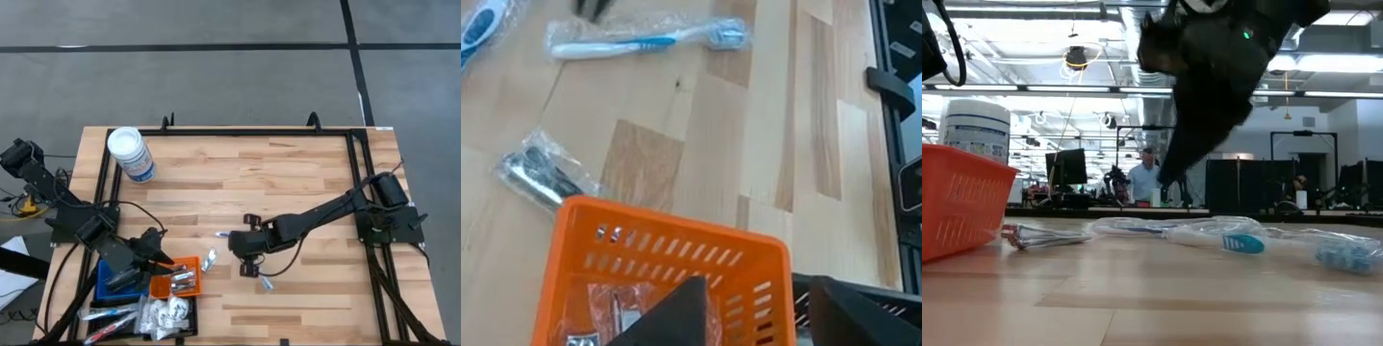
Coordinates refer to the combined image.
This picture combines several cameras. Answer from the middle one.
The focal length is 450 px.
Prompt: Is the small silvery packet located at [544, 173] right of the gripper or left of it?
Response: My answer: left.

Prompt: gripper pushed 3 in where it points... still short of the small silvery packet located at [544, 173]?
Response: yes

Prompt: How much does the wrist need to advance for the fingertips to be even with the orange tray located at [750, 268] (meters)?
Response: Roughly 0.123 m ahead of the tips.

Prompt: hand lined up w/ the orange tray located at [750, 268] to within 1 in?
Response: no

